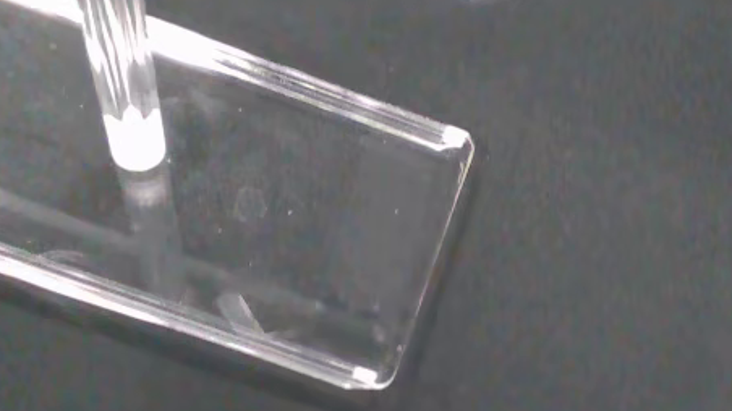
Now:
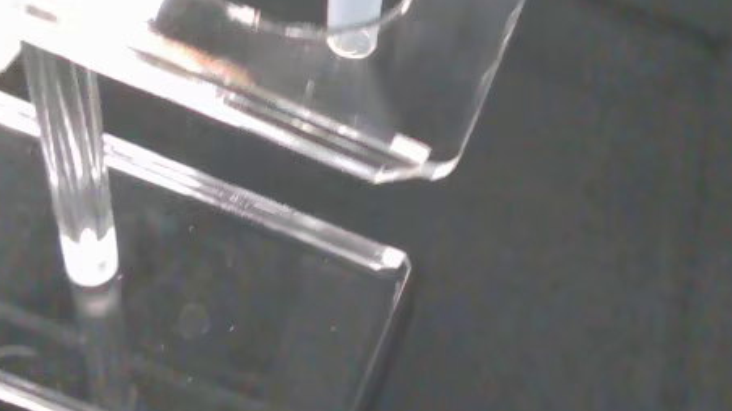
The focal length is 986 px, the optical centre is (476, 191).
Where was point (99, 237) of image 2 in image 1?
[144, 115]
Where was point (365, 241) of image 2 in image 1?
[425, 121]
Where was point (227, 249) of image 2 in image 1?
[281, 135]
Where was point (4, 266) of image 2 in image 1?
[50, 149]
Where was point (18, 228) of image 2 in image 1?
[63, 111]
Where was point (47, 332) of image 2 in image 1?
[98, 217]
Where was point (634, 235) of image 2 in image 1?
[709, 125]
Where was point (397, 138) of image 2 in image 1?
out of view
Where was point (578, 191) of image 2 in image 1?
[649, 79]
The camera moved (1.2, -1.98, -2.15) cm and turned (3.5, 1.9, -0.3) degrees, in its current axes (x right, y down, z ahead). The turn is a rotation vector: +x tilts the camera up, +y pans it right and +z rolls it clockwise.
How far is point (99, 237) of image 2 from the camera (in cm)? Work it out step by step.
Same point in image 1: (144, 115)
Lens distortion: small
Corrected for the turn = (144, 115) rotated by (-3.5, -1.9, 0.3) degrees = (108, 173)
Disparity in y = 173 - 237 = -64 px
Pixels from centre = 173 - 191 = -18 px
Depth = (focal length · move down - pixels from centre · move ahead) / disparity = (986 · (-1.98) - (-18) · (-2.15)) / (-64) = (-1952.28 - 38.7) / (-64) = -1990.98 / (-64) = 31.1 cm
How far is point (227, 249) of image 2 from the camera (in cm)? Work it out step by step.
Same point in image 1: (281, 135)
Lens distortion: small
Corrected for the turn = (281, 135) rotated by (-3.5, -1.9, 0.3) degrees = (247, 194)
Disparity in y = 194 - 249 = -55 px
Pixels from centre = 194 - 191 = 3 px
Depth = (focal length · move down - pixels from centre · move ahead) / disparity = (986 · (-1.98) - 3 · (-2.15)) / (-55) = (-1952.28 - (-6.45)) / (-55) = -1945.83 / (-55) = 35.4 cm
